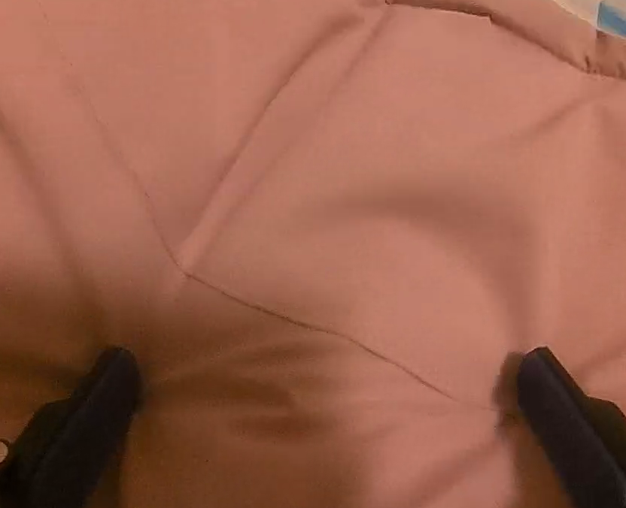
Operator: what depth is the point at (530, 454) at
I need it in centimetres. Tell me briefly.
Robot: The point at (530, 454) is at a depth of 9.8 cm.
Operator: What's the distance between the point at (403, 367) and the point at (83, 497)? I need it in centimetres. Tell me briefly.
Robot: The point at (83, 497) lies at a distance from the point at (403, 367) of about 7.8 cm.
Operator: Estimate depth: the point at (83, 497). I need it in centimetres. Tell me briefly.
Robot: The point at (83, 497) appears at a camera distance of 7.5 cm.
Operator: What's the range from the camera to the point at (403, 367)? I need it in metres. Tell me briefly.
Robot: The z-distance from the camera to the point at (403, 367) is 0.107 m.
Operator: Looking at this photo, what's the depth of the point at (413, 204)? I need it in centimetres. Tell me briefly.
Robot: The estimated depth of the point at (413, 204) from the camera is 12.2 cm.
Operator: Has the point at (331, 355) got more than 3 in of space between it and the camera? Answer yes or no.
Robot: Yes
